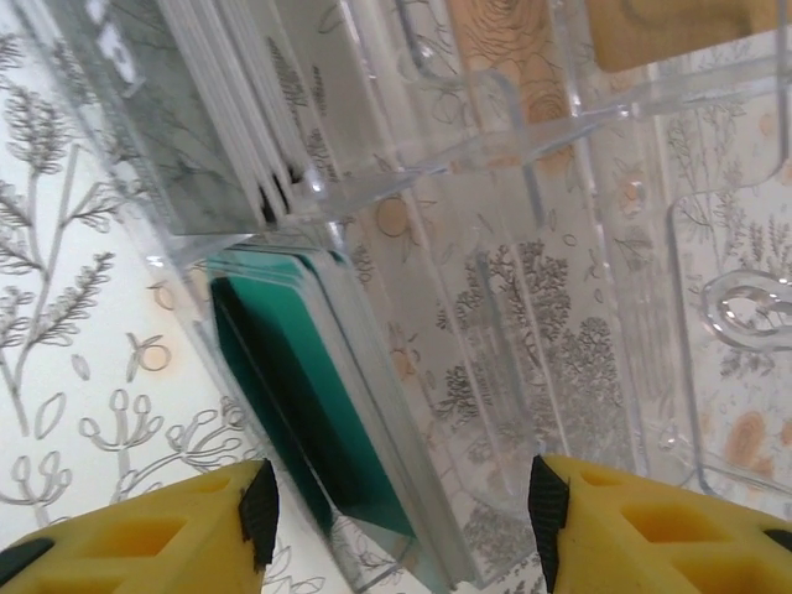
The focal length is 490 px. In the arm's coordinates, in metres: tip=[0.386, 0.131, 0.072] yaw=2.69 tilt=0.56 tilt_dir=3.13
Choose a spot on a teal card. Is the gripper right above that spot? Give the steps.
Teal card: pixel (309, 396)
Spot straight below the gripper: (397, 472)
Error right in the picture: about -0.011 m
Error up in the picture: about 0.012 m
Picture right, in the arm's axes = (cos(yaw), sin(yaw)) = (cos(2.69), sin(2.69)) = (-0.900, 0.436)
Picture up, in the arm's axes = (-sin(yaw), cos(yaw)) = (-0.436, -0.900)
Move = error right * picture right + error up * picture up = -0.011 * (-0.900, 0.436) + 0.012 * (-0.436, -0.900) = (0.005, -0.016) m
Goal = tip + move = (0.386, 0.131) + (0.005, -0.016) = (0.391, 0.115) m
Length of the move = sqrt(0.005^2 + (-0.016)^2) = 0.017 m
Lined up (within 0.02 m)? 0.017 < 0.02, so yes
